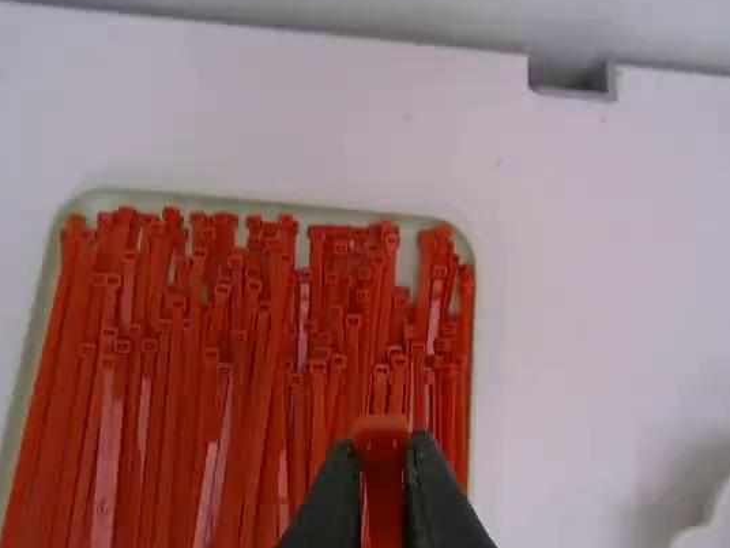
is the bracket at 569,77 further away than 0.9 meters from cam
no
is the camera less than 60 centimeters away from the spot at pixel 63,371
yes
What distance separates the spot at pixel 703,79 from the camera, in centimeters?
It's 38.3 centimeters away.
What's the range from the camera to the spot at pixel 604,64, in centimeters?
About 38.8 centimeters.
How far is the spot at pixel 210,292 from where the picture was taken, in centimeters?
Close to 32.3 centimeters.
